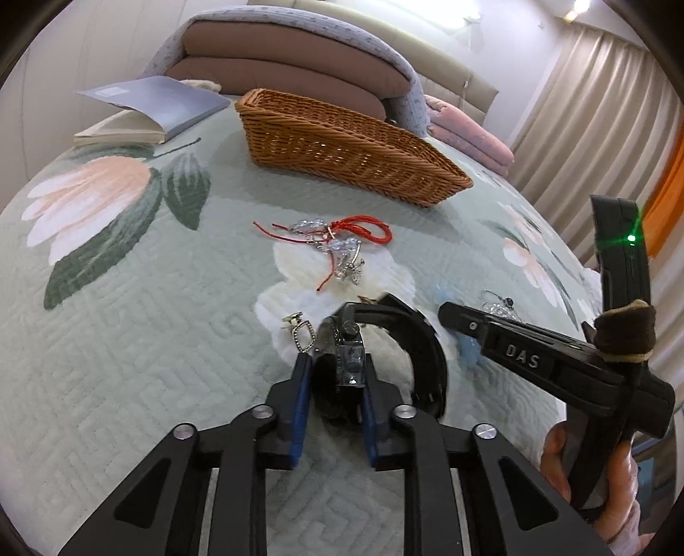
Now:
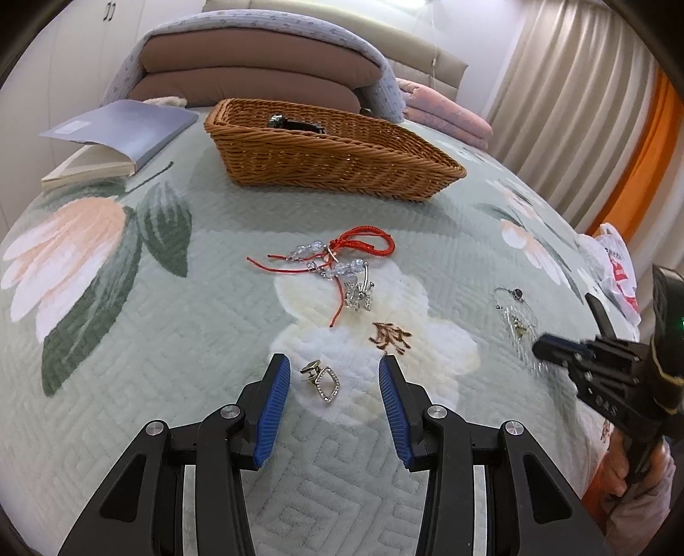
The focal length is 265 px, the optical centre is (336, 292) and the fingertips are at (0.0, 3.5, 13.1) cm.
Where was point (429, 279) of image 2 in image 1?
[419, 272]
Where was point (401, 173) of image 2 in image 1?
[409, 175]
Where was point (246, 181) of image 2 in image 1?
[264, 162]
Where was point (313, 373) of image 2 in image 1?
[292, 322]
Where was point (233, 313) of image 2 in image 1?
[230, 265]
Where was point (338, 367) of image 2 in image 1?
[317, 325]
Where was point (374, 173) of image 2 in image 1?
[384, 171]
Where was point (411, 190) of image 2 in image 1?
[418, 194]
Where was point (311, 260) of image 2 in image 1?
[310, 234]
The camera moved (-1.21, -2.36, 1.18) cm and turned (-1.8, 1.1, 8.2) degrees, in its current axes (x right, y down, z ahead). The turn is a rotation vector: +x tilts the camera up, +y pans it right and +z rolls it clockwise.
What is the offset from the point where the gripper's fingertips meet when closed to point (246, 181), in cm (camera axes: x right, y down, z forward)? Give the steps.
Match in image 1: (264, 162)
Lens distortion: too large to triangulate
Depth ≈ 22.2 cm
Right of the camera ≈ -8.4 cm
Down from the camera ≈ -10.4 cm
Offset = (right, down, depth) − fingertips = (-8.4, -10.4, 22.2) − (0.0, 3.5, 13.1) = (-8.4, -13.9, 9.1) cm
Would the fingertips close on that exact spot? no
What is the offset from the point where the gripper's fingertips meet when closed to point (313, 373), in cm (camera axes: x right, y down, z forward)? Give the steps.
Match in image 1: (292, 322)
Lens distortion: small
With the camera's turn undone = (292, 322) rotated by (1.8, -1.1, -8.2) degrees = (291, 320)
Parallax in y = 320 − 373 = -53 px
Pixels from centre = 320 − 292 = 28 px
Depth = (focal length × move down − pixels from centre × move ahead) / parallax = (265 × (-2.36) − 28 × 1.18) / (-53) = (-625.4 − 33.04) / (-53) = -658.44 / (-53) = 12.4 cm
Right of the camera = (x − centre x) × depth / focal length = (313 − 336) × 12.4 / 265 = -1.1 cm
Down from the camera = (y − centre y) × depth / focal length = (373 − 292) × 12.4 / 265 = 3.8 cm
Offset = (right, down, depth) − fingertips = (-1.1, 3.8, 12.4) − (0.0, 3.5, 13.1) = (-1.1, 0.3, -0.7) cm
Would the fingertips close on that exact spot? yes
